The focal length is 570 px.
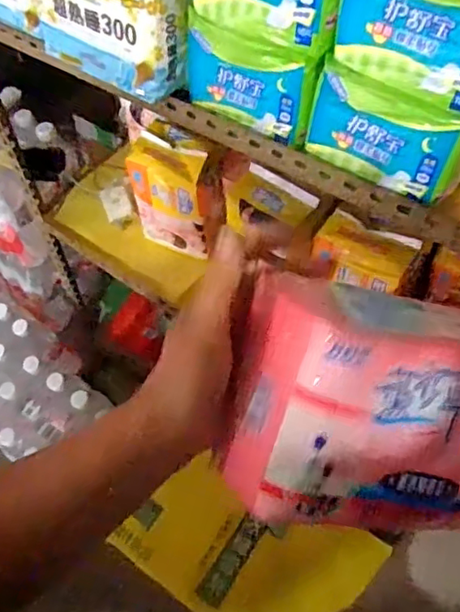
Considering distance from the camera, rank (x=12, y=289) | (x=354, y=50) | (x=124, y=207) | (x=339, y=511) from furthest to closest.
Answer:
1. (x=12, y=289)
2. (x=124, y=207)
3. (x=354, y=50)
4. (x=339, y=511)

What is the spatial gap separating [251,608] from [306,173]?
644 mm

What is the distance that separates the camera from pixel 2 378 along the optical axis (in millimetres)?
1031

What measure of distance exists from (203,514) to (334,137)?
2.052 feet

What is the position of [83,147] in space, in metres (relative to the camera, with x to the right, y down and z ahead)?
(-0.268, -0.287, 1.042)

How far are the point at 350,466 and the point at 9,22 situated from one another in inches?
24.02

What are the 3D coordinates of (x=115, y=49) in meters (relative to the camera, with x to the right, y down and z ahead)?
(-0.106, -0.236, 0.534)

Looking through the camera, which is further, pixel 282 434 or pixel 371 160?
pixel 371 160

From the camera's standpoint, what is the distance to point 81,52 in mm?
569

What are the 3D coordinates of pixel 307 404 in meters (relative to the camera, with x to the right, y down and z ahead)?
(0.035, 0.046, 0.260)

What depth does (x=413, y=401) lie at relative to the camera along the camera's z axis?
27.1 cm

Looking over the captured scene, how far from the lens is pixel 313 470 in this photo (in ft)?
0.892

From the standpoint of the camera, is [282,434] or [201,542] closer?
[282,434]

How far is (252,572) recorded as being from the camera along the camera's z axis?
0.834m

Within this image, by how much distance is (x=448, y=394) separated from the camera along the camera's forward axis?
27.4 centimetres

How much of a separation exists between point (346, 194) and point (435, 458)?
0.276m

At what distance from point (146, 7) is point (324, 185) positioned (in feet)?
0.700

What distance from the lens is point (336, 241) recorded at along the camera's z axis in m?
0.743

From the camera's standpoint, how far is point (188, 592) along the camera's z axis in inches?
33.40

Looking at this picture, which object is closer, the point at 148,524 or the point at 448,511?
the point at 448,511

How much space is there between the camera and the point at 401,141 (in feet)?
1.472

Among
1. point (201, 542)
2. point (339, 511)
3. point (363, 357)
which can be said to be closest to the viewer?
point (363, 357)

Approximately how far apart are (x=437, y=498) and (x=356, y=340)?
107 mm
